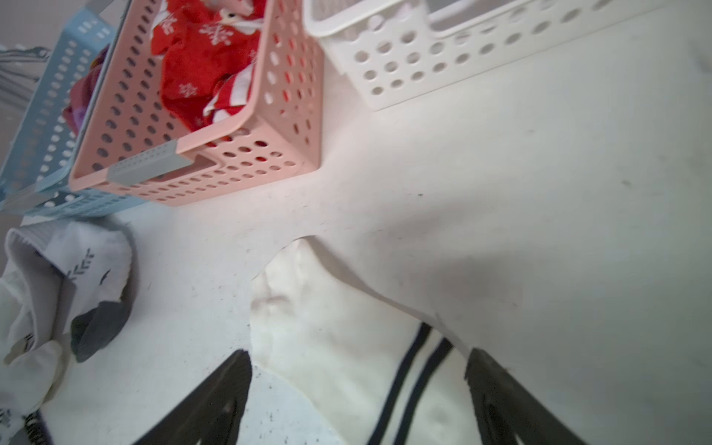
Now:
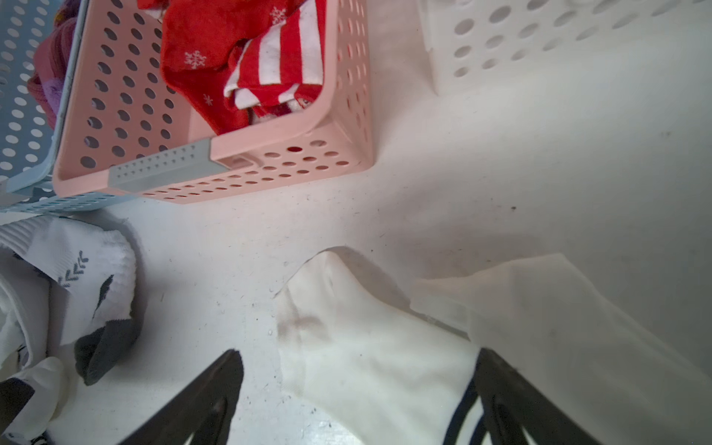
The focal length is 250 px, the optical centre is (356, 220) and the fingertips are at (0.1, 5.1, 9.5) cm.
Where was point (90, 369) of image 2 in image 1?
[81, 344]
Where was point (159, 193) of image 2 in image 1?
[152, 193]
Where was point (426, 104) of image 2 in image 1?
[362, 118]
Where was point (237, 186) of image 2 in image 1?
[212, 187]
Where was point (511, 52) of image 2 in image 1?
[409, 74]
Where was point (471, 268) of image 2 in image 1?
[386, 245]
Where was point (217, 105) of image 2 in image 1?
[202, 124]
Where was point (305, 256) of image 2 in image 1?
[265, 244]
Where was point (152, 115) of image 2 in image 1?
[155, 134]
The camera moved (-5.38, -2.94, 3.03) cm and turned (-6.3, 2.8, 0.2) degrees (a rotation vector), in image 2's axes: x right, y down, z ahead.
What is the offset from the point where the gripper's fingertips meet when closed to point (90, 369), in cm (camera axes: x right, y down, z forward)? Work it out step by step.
In image 1: (81, 344)
Lens distortion: small
Corrected for the turn = (81, 344) rotated by (6.3, -2.8, -0.2) degrees = (67, 318)
Parallax in y = 318 - 369 = -51 px
Pixels from centre = 318 - 220 = 98 px
Depth = (focal length * move down - pixels from centre * move ahead) / parallax = (250 * (-2.94) - 98 * 3.03) / (-51) = (-735 - 296.94) / (-51) = -1031.94 / (-51) = 20.2 cm
Right of the camera: about -21.6 cm
Down from the camera: about 11.3 cm
Offset = (right, down, depth) - fingertips = (-21.6, 11.3, 20.2) - (0.1, 5.1, 9.5) = (-21.7, 6.2, 10.7) cm
Between the fingers? no
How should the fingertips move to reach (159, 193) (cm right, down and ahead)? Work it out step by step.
In image 1: (152, 193)
Lens distortion: small
Corrected for the turn = (152, 193) rotated by (6.3, -2.8, -0.2) degrees = (127, 164)
Parallax in x = 127 - 159 = -32 px
Pixels from centre = 127 - 356 = -229 px
Depth = (focal length * move right - pixels from centre * move ahead) / parallax = (250 * (-5.38) - (-229) * 3.03) / (-32) = (-1345 - (-693.87)) / (-32) = -651.13 / (-32) = 20.3 cm
Right of the camera: about -16.1 cm
Down from the camera: about -2.0 cm
Offset = (right, down, depth) - fingertips = (-16.1, -2.0, 20.3) - (0.1, 5.1, 9.5) = (-16.2, -7.1, 10.8) cm
Between the fingers? no
